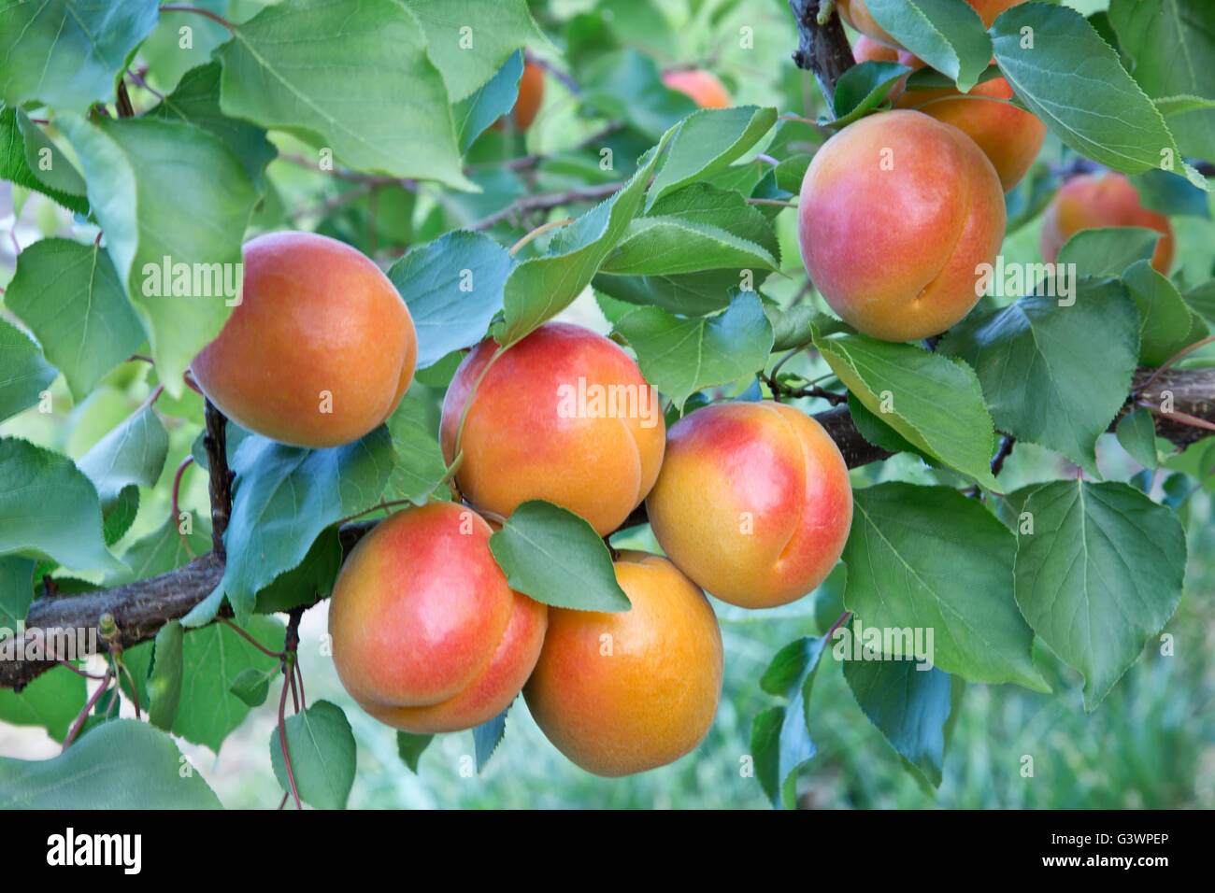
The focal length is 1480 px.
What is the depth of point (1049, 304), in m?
0.429
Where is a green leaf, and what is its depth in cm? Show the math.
Pixel: (164, 227)
Edges: (140, 118), (178, 395)
Span in the image = √((178 - 140)² + (395 - 118)²) = 280 px
True span ≈ 5.6 cm
Depth = focal length × true span / span in the image = 1480 × 5.6 / 280 = 29.6 cm
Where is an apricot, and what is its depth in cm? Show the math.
Pixel: (432, 623)
Edges: (402, 512), (458, 728)
Span in the image = √((458 - 402)² + (728 - 512)²) = 223 px
True span ≈ 5.3 cm
Depth = focal length × true span / span in the image = 1480 × 5.3 / 223 = 35.2 cm
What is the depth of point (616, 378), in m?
0.367
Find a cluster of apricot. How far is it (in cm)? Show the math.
Pixel: (513, 456)
Edges: (221, 334), (785, 602)
Span in the image = √((785 - 221)² + (602 - 334)²) = 624 px
True span ≈ 15.3 cm
Depth = focal length × true span / span in the image = 1480 × 15.3 / 624 = 36.3 cm
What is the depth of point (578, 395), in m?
0.360
